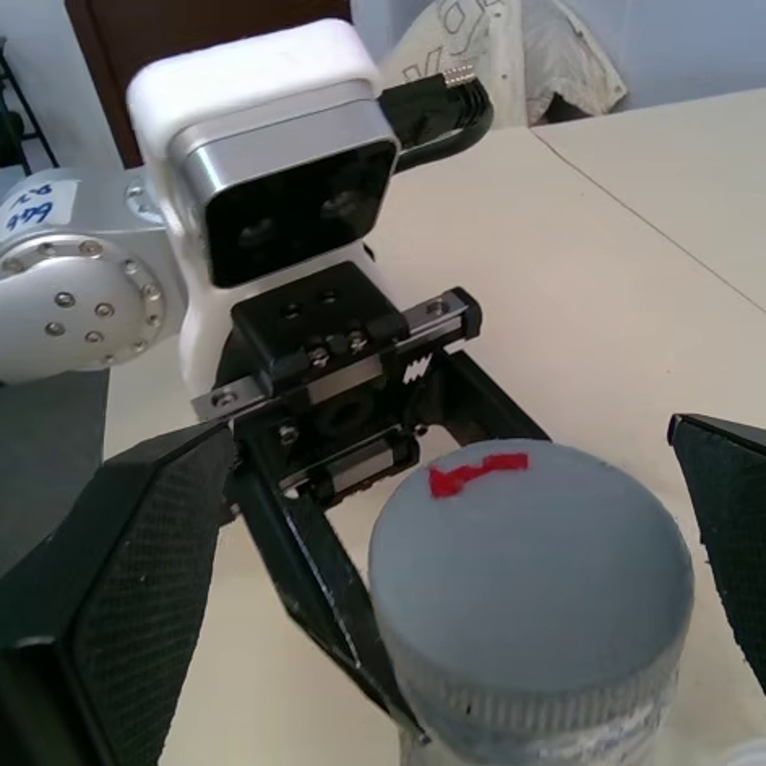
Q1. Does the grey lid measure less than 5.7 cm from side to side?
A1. Yes.

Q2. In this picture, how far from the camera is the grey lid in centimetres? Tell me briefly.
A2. 8.6 cm or so.

